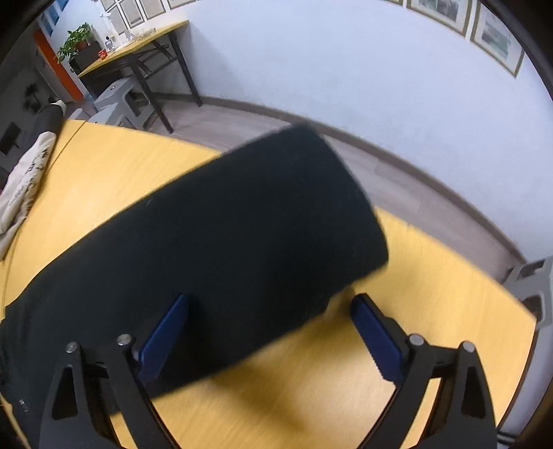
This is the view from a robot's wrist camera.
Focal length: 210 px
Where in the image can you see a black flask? The camera can't see the black flask from here.
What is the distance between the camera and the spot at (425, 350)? About 0.056 m.
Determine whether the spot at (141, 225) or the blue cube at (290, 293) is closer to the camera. No blue cube in view, so I can't say.
